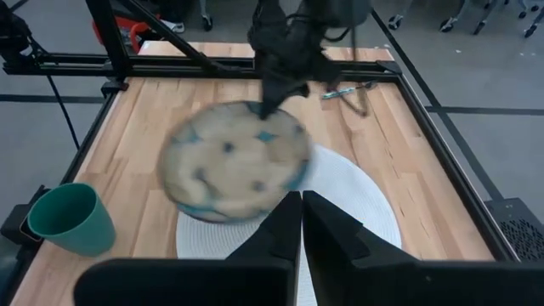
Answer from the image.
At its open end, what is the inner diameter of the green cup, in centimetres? 7.1cm
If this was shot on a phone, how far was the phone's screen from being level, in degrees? 41°
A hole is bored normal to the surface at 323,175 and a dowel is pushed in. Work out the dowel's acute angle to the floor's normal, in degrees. 1°
